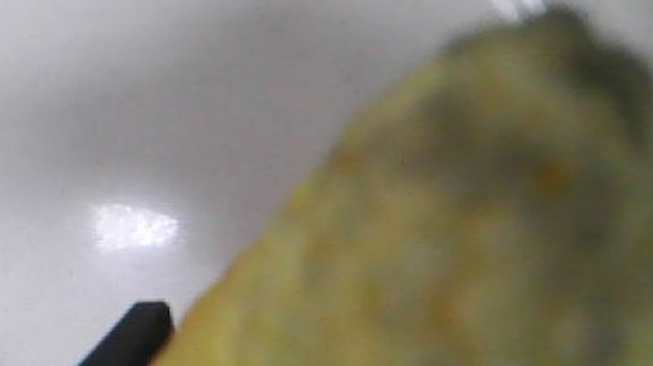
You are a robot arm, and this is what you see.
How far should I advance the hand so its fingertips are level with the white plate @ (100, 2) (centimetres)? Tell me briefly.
6.2 centimeters in the pointing direction.
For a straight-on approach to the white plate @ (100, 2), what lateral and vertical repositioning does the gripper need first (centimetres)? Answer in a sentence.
Slide 4.1 centimeters to the left and 3.7 centimeters up.
